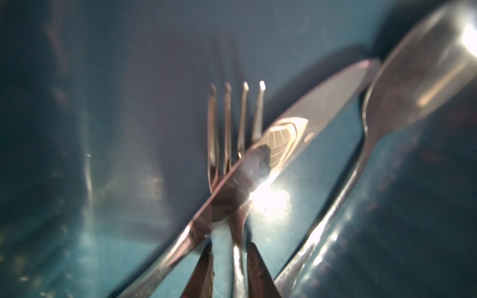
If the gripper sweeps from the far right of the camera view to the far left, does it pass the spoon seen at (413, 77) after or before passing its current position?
Before
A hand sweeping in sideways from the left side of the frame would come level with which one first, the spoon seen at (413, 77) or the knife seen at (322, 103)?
The knife
